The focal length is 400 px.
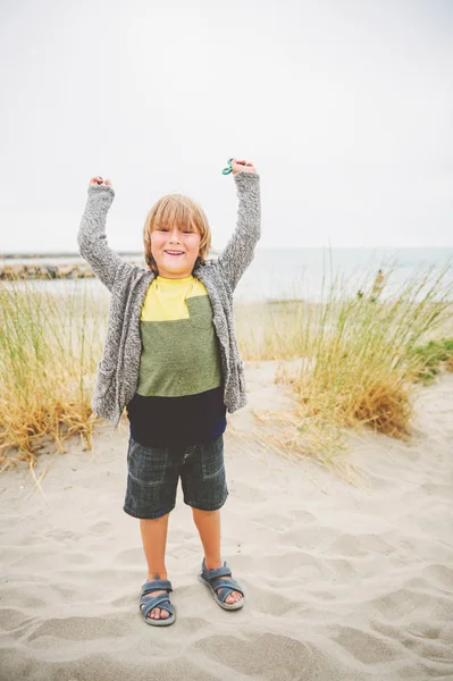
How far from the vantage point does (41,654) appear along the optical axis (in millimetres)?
1373

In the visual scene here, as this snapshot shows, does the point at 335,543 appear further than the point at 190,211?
Yes

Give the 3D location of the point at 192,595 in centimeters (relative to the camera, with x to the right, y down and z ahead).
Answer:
(-15, 109, 169)

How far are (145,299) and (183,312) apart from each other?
0.50 feet

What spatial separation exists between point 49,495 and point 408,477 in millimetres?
2269

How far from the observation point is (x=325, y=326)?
3.47 metres

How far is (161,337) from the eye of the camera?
139 cm

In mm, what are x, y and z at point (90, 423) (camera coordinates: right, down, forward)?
(-916, 561, 2660)

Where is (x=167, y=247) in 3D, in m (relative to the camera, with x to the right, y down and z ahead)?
(-0.21, -0.33, 1.42)

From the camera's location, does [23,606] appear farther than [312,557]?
No

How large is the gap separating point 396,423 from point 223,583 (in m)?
2.05

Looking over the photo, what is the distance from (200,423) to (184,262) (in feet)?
1.95

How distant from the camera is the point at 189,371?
1411 millimetres

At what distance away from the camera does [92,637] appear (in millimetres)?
1459

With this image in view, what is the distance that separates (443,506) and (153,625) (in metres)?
1.77

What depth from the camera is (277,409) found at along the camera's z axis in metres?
3.16

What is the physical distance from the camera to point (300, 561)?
1.89 meters

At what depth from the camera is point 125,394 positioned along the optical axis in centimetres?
144

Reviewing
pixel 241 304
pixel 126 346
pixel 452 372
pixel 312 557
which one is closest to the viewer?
pixel 126 346

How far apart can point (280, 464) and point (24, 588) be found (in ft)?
5.14

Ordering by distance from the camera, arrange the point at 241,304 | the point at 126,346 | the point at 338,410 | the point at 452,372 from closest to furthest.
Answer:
1. the point at 126,346
2. the point at 338,410
3. the point at 452,372
4. the point at 241,304

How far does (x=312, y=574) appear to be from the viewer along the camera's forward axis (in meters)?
1.81
